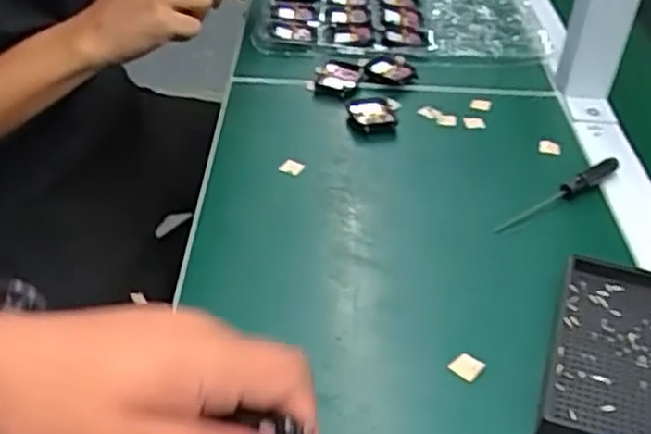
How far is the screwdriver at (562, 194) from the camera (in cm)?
53.8
